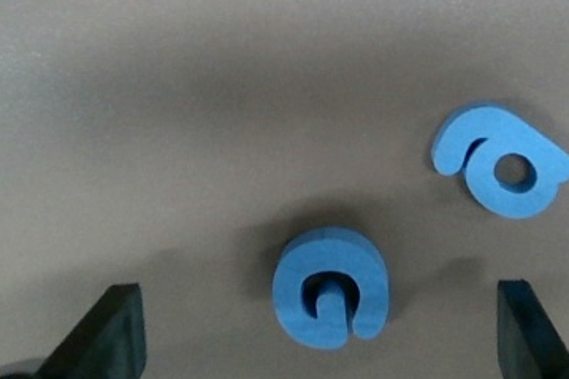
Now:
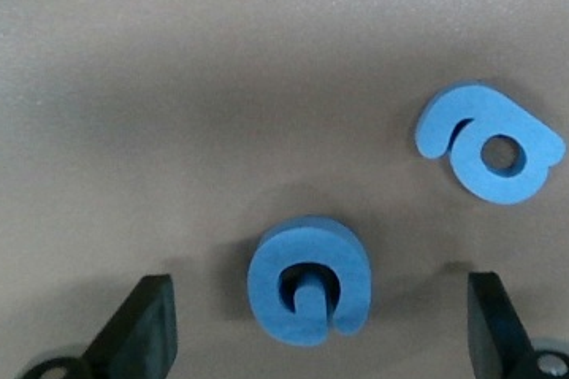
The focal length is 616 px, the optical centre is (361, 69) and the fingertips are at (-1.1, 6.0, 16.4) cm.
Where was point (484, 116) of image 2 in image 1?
[497, 136]
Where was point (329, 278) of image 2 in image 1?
[348, 286]
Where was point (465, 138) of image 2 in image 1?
[479, 157]
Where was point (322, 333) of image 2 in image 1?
[342, 337]
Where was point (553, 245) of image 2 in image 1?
[562, 255]
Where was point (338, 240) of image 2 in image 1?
[358, 250]
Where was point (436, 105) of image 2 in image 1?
[452, 125]
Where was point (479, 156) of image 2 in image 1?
[492, 173]
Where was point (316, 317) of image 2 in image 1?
[336, 322]
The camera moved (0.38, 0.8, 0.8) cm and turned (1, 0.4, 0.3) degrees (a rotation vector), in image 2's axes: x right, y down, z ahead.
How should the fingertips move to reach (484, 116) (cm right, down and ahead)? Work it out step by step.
Match in image 1: (497, 136)
Lens distortion: small
Without the rotation = (497, 136) rotated by (-1, -0.4, -0.3) degrees = (493, 146)
Disparity in y = 146 − 116 = 30 px
Pixels from centre = 146 − 69 = 77 px
Depth = (focal length × move down − pixels from centre × move ahead) / disparity = (616 × 0.8 − 77 × 0.8) / 30 = (492.8 − 61.6) / 30 = 431.2 / 30 = 14.4 cm
Right of the camera = (x − centre x) × depth / focal length = (484 − 361) × 14.4 / 616 = 2.9 cm
Down from the camera = (y − centre y) × depth / focal length = (116 − 69) × 14.4 / 616 = 1.1 cm
From the fingertips = (right, down, depth) − fingertips = (2.9, 1.1, 14.4) − (-1.1, 6.0, 16.4) = (4.0, -4.9, -2.0) cm
If I closed now, would that point be between the fingertips? no
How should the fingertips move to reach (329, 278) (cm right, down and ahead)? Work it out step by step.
Match in image 1: (348, 286)
Lens distortion: small
Without the rotation = (348, 286) rotated by (-1, -0.4, -0.3) degrees = (345, 298)
Disparity in y = 298 − 278 = 20 px
Pixels from centre = 298 − 69 = 229 px
Depth = (focal length × move down − pixels from centre × move ahead) / disparity = (616 × 0.8 − 229 × 0.8) / 20 = (492.8 − 183.2) / 20 = 309.6 / 20 = 15.5 cm
Right of the camera = (x − centre x) × depth / focal length = (329 − 361) × 15.5 / 616 = -0.8 cm
Down from the camera = (y − centre y) × depth / focal length = (278 − 69) × 15.5 / 616 = 5.3 cm
From the fingertips = (right, down, depth) − fingertips = (-0.8, 5.3, 15.5) − (-1.1, 6.0, 16.4) = (0.3, -0.7, -0.9) cm
If I closed now, would that point be between the fingertips? yes
